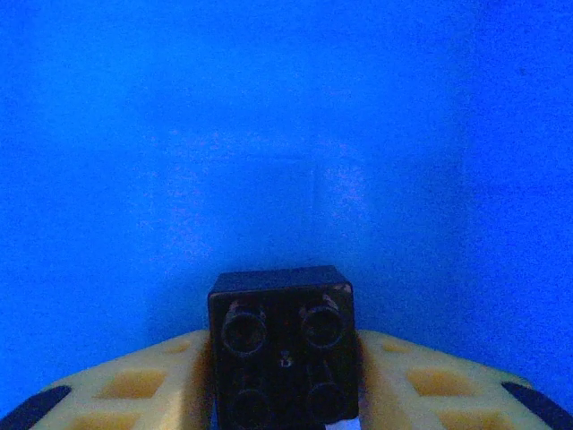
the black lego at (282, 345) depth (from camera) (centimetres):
7.8
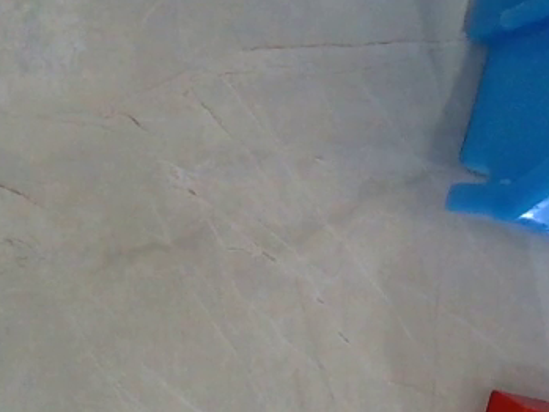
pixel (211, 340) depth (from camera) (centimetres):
19.7
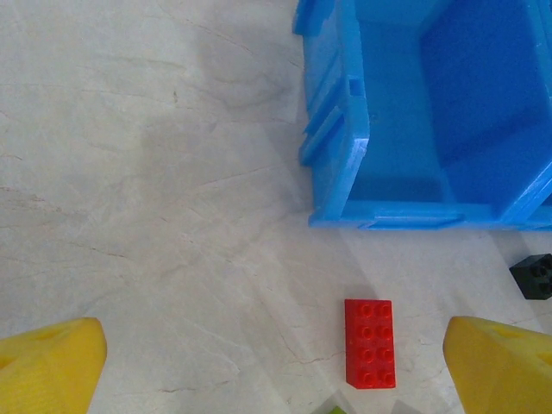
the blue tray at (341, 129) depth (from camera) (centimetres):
20.8
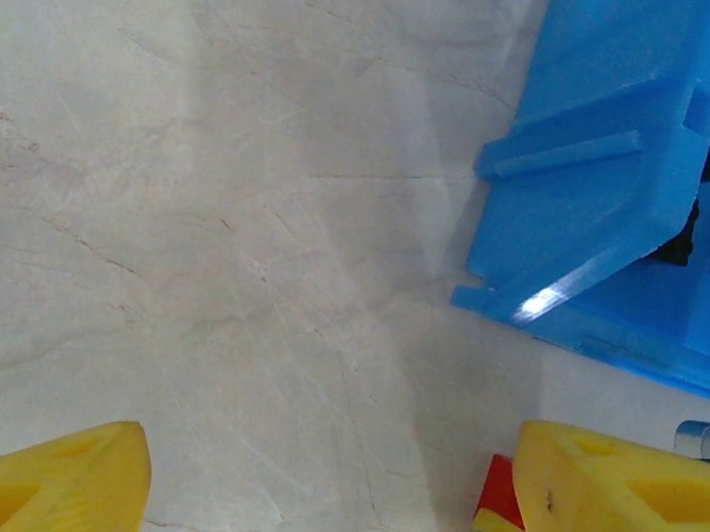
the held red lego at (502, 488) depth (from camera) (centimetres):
24.2
